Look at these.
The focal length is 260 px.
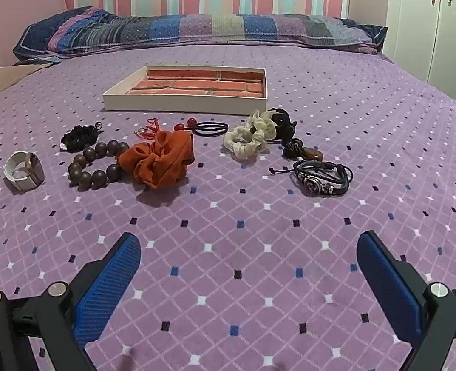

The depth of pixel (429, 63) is 116.9 cm.
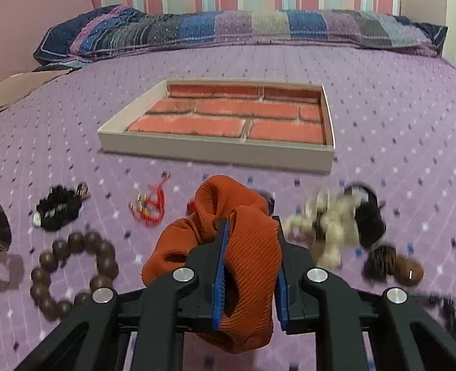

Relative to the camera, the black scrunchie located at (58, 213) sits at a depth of 25.1 cm.
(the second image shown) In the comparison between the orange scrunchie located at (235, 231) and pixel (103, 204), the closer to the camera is the orange scrunchie located at (235, 231).
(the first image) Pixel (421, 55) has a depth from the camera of 115.2 cm.
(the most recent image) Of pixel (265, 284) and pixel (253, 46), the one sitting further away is pixel (253, 46).
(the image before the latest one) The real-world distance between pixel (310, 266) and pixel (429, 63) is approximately 174.4 cm.
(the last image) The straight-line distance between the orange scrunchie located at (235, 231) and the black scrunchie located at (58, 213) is 25.2 cm.
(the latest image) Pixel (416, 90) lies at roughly 51.2 cm from the camera.
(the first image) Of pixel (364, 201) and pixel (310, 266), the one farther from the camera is pixel (364, 201).
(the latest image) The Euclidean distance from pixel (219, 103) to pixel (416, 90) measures 50.5 cm.
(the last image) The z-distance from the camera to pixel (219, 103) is 48.6 cm.
